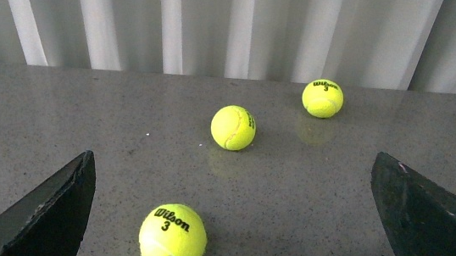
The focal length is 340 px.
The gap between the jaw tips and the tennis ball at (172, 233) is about 0.250m.
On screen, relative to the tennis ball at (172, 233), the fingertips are higher.
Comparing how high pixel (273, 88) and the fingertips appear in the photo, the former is higher.
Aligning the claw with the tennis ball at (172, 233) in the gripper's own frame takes 0.035m left and 0.207m down.
